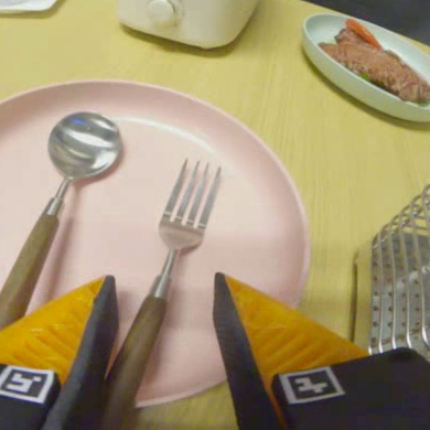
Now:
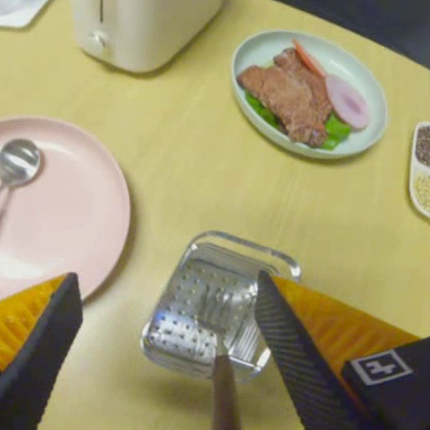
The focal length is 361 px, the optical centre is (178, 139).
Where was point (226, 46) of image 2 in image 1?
[284, 30]
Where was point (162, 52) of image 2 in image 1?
[233, 25]
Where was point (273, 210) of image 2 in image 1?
[408, 175]
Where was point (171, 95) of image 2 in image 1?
[250, 72]
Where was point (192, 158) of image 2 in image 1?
[305, 129]
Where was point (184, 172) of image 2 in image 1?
[305, 145]
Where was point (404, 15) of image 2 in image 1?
[414, 8]
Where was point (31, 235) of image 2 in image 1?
[134, 246]
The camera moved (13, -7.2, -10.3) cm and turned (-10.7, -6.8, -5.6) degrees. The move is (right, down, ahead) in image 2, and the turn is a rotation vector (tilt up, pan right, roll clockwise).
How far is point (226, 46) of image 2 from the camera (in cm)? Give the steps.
Same point in image 1: (284, 30)
Lens distortion: too large to triangulate
Estimated depth ~ 48.2 cm
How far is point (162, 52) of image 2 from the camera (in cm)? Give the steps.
Same point in image 1: (233, 25)
Lens distortion: too large to triangulate
Estimated depth ~ 40.8 cm
